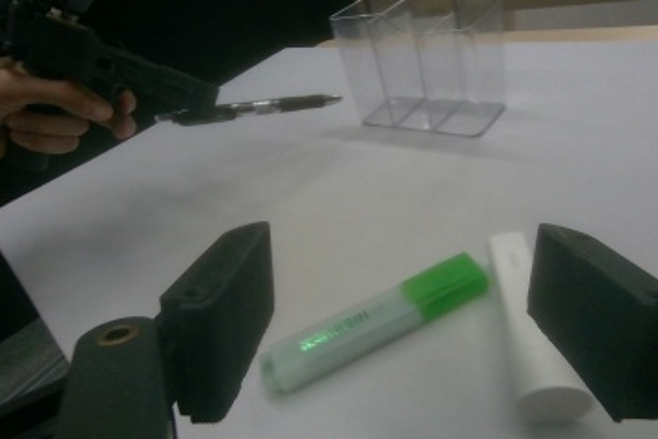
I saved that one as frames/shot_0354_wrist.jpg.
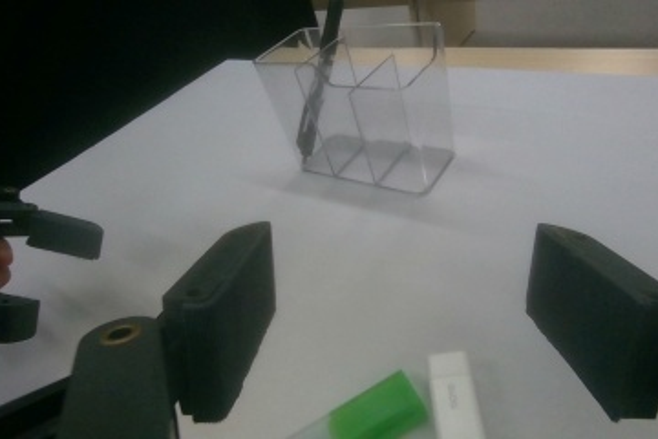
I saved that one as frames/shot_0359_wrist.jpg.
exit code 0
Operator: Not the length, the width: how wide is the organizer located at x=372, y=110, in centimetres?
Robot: 13.2 cm
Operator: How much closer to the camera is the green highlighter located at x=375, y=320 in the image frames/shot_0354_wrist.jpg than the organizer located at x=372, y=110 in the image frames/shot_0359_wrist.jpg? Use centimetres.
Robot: 6.5 cm
